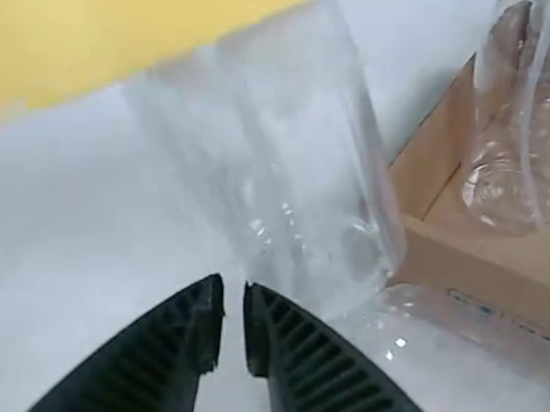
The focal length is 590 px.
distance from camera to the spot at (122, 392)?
about 9.9 cm
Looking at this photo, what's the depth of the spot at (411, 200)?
about 27.4 cm
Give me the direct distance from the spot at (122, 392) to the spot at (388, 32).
about 34.8 cm
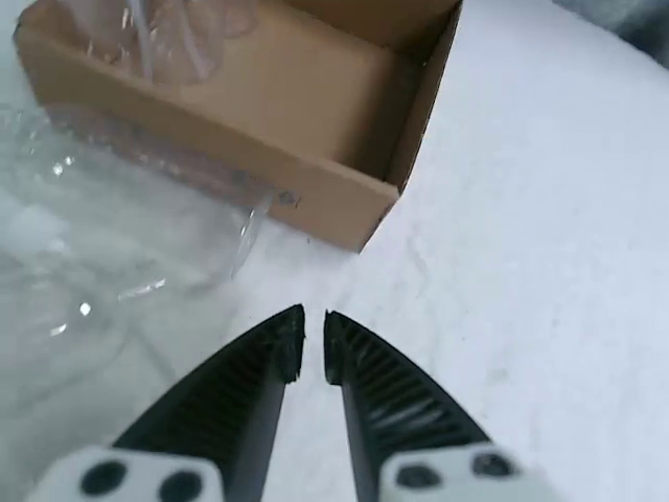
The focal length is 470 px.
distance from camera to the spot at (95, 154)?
about 21.8 cm
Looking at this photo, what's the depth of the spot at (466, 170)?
about 28.3 cm
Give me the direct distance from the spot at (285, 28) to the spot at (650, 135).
about 27.3 cm
